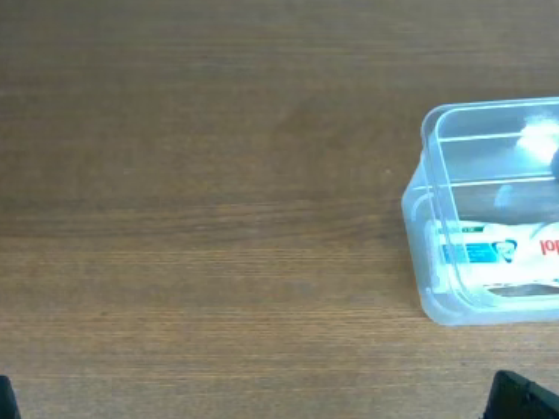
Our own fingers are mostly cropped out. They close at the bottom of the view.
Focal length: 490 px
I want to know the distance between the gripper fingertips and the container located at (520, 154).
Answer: 34.0 cm
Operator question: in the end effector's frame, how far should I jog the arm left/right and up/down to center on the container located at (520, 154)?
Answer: right: 19.7 cm; down: 3.5 cm
